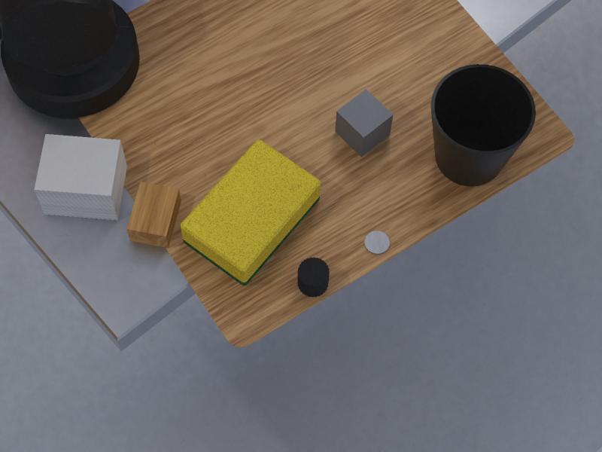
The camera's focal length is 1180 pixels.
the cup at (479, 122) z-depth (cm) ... 107.4
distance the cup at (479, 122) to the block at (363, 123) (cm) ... 11.1
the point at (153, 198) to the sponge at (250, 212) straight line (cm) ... 8.8
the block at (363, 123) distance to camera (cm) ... 104.6
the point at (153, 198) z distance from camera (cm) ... 102.4
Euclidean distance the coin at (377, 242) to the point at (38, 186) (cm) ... 29.6
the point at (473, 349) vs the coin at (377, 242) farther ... point at (473, 349)
